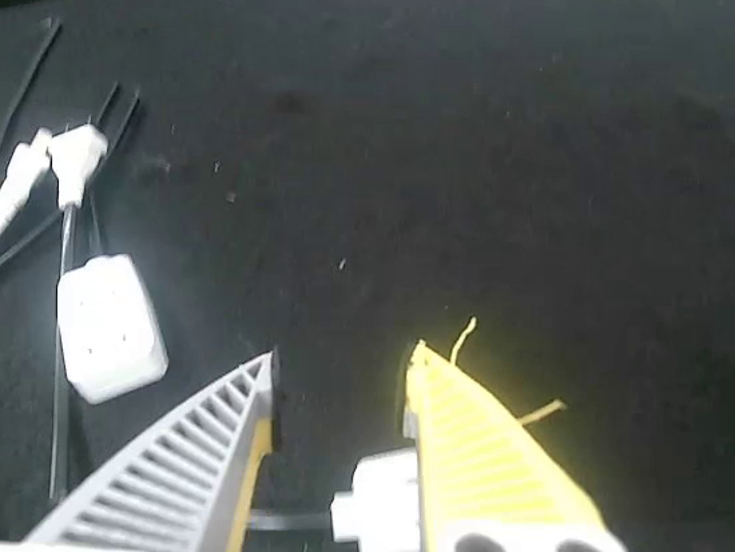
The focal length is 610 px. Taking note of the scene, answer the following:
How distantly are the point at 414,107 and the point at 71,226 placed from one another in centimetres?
18.1

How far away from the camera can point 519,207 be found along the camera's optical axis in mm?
287

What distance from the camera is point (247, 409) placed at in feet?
0.364

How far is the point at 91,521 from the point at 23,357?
0.181 meters

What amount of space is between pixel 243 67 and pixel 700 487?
293mm

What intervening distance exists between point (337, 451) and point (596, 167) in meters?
0.188

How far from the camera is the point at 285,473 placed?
211mm

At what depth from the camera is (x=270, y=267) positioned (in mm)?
263

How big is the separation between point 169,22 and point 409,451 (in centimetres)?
29.7

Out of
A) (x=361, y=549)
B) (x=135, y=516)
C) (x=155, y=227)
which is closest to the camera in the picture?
(x=135, y=516)

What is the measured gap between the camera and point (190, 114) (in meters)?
0.318

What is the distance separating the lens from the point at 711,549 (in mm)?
205

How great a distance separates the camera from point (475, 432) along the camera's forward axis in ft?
0.331

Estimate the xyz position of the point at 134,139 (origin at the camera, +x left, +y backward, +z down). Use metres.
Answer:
(0.121, -0.307, -0.070)

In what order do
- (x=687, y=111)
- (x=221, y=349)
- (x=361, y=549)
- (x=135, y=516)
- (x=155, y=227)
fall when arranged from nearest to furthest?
(x=135, y=516) < (x=361, y=549) < (x=221, y=349) < (x=155, y=227) < (x=687, y=111)

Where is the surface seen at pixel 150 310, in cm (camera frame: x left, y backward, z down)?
(8.5, -23.6, 1.4)

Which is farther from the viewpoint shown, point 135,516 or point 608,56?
point 608,56

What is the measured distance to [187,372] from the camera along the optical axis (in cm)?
22.9

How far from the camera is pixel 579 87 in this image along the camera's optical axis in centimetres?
33.4

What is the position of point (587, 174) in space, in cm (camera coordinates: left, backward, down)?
(-10.6, -30.0, -4.9)

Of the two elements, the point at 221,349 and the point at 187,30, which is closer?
the point at 221,349

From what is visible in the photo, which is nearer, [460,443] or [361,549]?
[460,443]

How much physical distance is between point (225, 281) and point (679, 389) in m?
0.183
